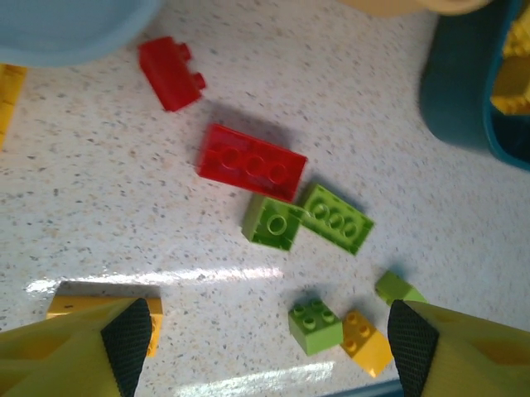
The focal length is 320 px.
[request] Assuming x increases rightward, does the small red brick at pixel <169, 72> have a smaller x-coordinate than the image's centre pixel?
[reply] Yes.
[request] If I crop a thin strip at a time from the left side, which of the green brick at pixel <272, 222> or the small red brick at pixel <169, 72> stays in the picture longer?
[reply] The green brick.
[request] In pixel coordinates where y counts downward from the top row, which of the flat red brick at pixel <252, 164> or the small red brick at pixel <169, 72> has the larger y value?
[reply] The flat red brick.
